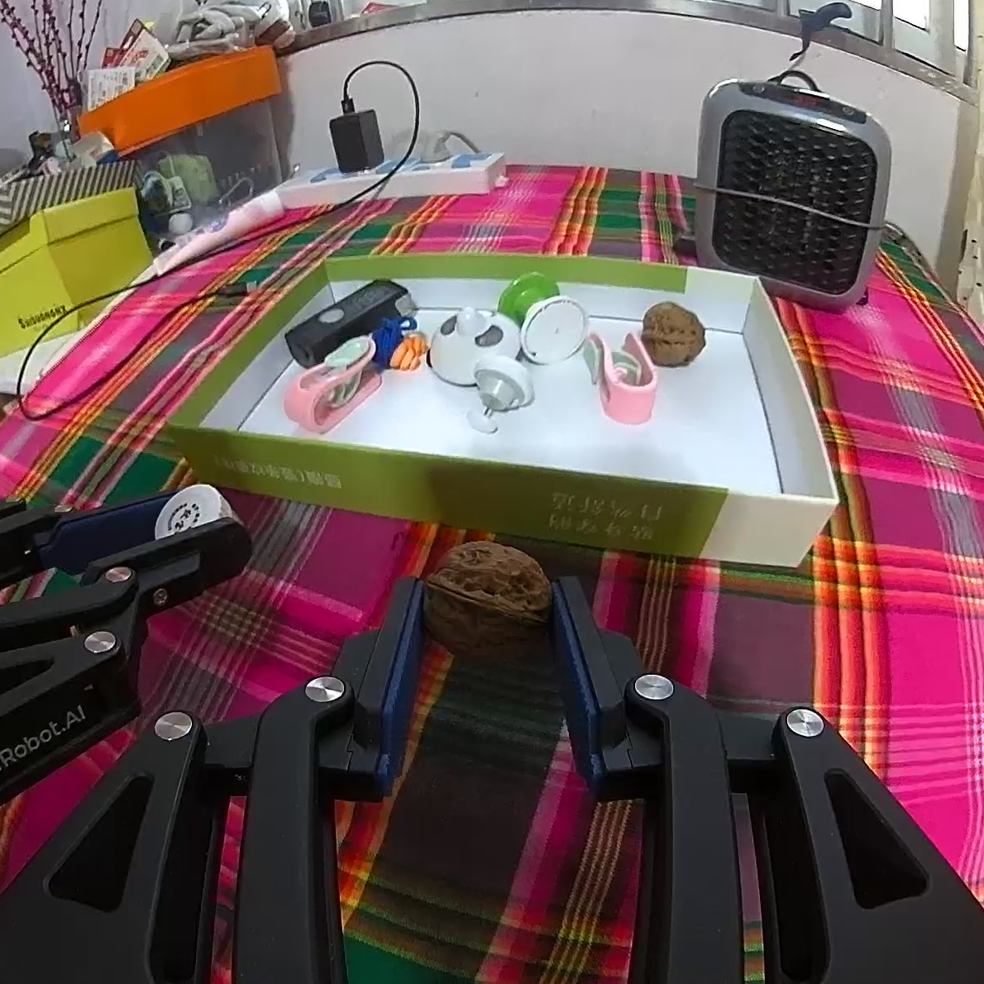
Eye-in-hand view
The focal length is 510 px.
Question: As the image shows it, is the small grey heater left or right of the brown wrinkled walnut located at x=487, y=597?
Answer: Right.

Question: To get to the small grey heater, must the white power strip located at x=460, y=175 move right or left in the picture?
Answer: Right.

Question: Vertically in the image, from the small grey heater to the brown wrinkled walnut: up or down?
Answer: Down.

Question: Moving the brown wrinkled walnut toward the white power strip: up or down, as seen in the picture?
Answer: Up.

